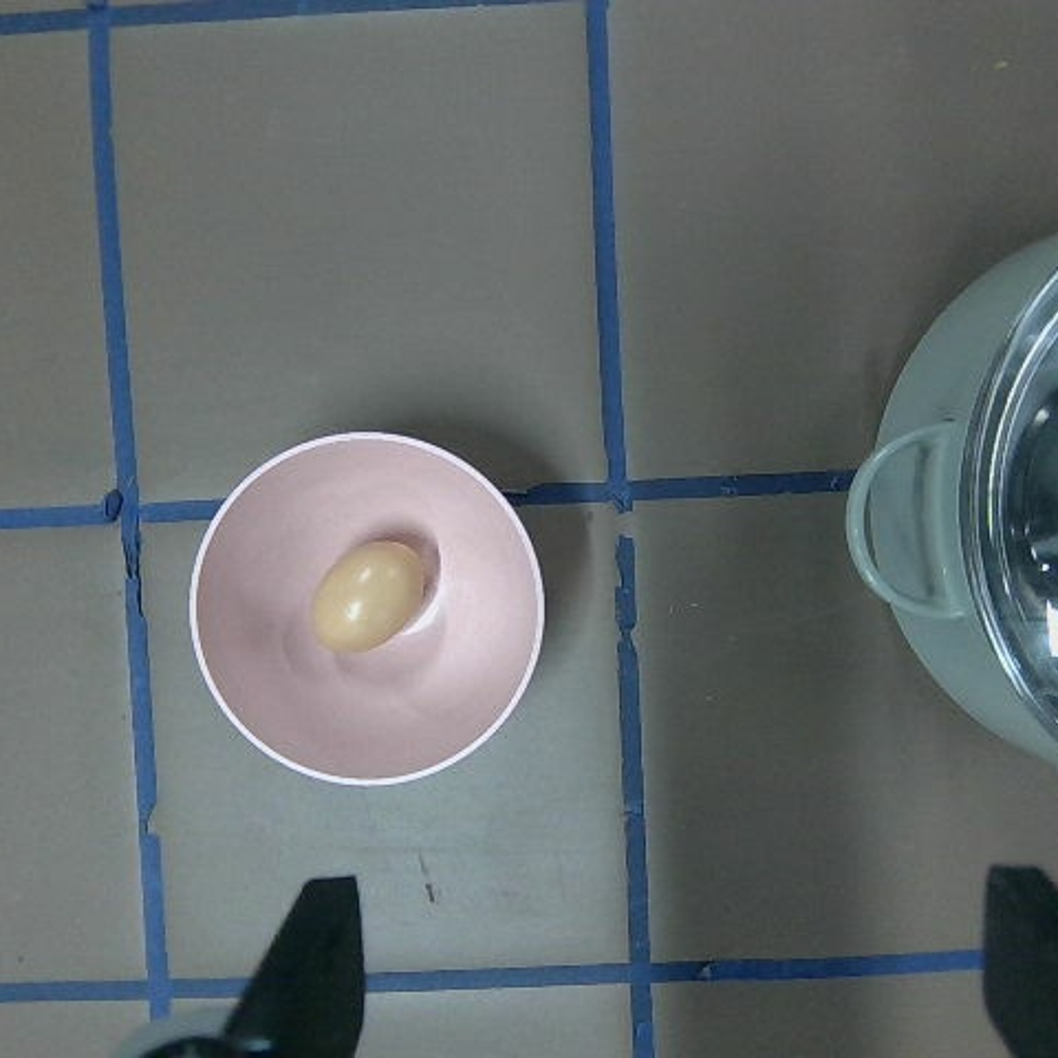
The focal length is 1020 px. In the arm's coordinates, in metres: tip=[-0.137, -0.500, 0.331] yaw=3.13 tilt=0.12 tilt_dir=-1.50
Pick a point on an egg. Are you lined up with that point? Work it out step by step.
Egg: at (371, 589)
Where the gripper would land: (624, 653)
Offset right in the picture ≈ -0.113 m
Offset up in the picture ≈ 0.036 m
Picture right, in the arm's axes = (cos(yaw), sin(yaw)) = (cos(3.13), sin(3.13)) = (-1.000, 0.012)
Picture up, in the arm's axes = (-sin(yaw), cos(yaw)) = (-0.012, -1.000)
Move = offset right × picture right + offset up × picture up = -0.113 × (-1.000, 0.012) + 0.036 × (-0.012, -1.000) = (0.113, -0.037) m
Goal = tip + move = (-0.137, -0.500) + (0.113, -0.037) = (-0.024, -0.537) m
Length of the move = √(0.113² + (-0.037)²) = 0.119 m
Lined up (within 0.02 m)? 0.119 ≥ 0.02, so no
